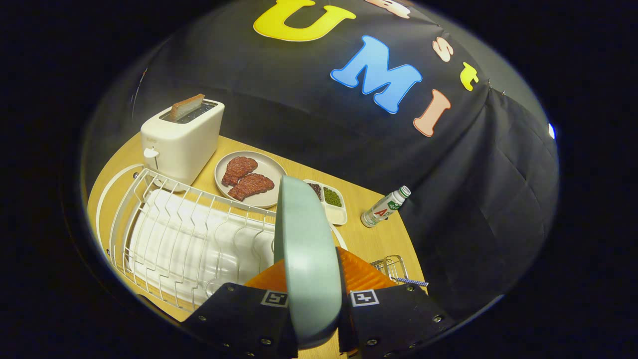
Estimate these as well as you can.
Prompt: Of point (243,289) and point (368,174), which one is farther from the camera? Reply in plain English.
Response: Point (368,174) is further away.

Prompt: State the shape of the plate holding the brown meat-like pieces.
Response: Round

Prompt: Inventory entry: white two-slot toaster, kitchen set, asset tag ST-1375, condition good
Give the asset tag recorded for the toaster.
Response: The toaster's asset tag is ST-1375.

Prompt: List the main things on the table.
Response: Toaster, dish rack, plate of meat, divided dish, bottle or can

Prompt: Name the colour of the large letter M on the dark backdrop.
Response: Blue

